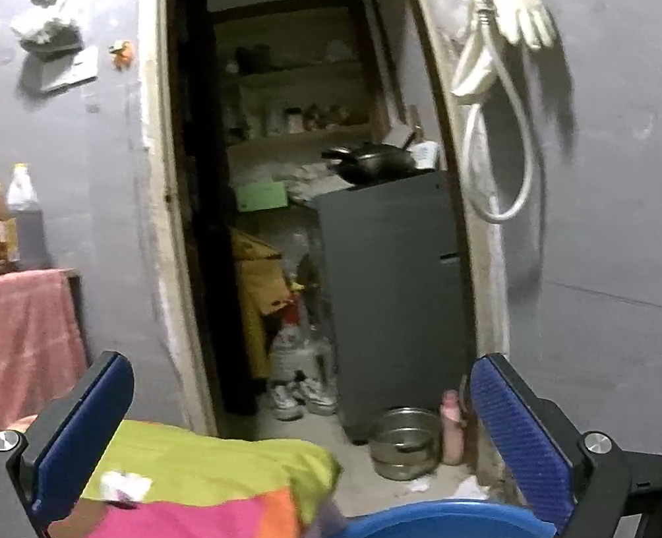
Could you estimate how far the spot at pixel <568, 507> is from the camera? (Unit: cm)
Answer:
6.0 cm.
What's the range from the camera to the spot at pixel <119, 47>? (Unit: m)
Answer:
0.747 m.
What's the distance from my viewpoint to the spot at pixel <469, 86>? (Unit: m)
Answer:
0.709 m.
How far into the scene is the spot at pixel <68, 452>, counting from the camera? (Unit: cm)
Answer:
6.8 cm.
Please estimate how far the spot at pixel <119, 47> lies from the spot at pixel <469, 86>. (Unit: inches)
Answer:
30.9 in.
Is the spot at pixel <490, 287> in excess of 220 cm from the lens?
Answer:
Nope.
